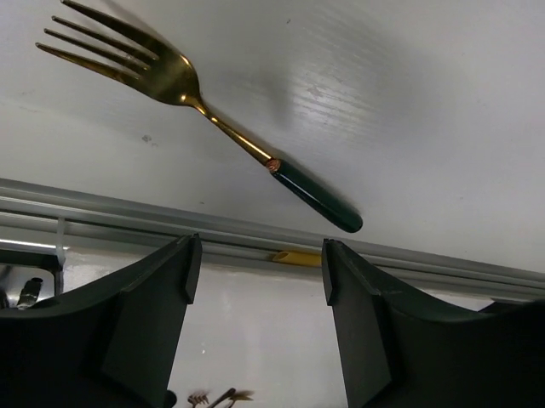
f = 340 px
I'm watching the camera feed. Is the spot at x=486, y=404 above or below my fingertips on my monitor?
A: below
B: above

A

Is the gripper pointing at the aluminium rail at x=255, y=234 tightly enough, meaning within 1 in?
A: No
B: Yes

A

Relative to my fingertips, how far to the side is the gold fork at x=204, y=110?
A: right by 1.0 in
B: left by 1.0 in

B

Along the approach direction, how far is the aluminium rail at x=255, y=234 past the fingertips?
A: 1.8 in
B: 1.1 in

A

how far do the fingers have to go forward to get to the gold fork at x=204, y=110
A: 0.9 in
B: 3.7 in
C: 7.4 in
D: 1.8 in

D

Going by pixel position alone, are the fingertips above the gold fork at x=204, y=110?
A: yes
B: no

B

